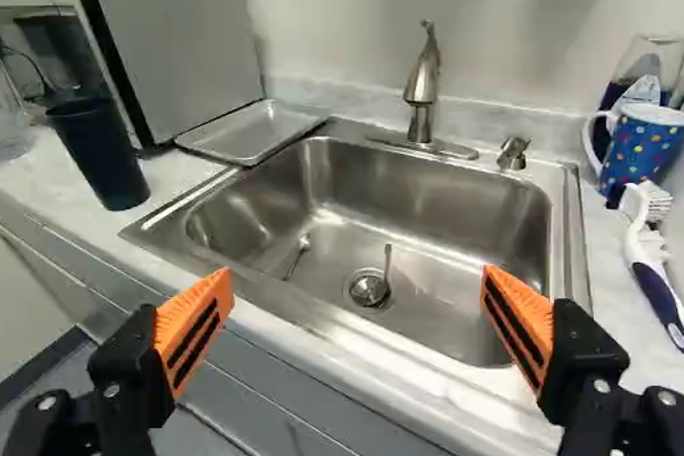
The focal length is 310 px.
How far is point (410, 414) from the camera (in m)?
0.280
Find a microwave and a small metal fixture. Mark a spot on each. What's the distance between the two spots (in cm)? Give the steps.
Microwave: pixel (176, 45), depth ~ 62.9 cm
Small metal fixture: pixel (514, 153), depth ~ 59.7 cm
Offset in the image plane ~ 70.0 cm
Depth offset = 62.9 - 59.7 = 3.2 cm
Straight-line distance = sqrt(offset in the image plane**2 + depth offset**2) = sqrt(70.0**2 + 3.2**2) = 70.1 cm
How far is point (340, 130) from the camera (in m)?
0.775
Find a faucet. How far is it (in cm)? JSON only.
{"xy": [422, 89], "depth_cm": 43.2}
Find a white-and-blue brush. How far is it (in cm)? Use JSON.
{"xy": [660, 284], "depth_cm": 35.1}
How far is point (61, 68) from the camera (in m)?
0.657
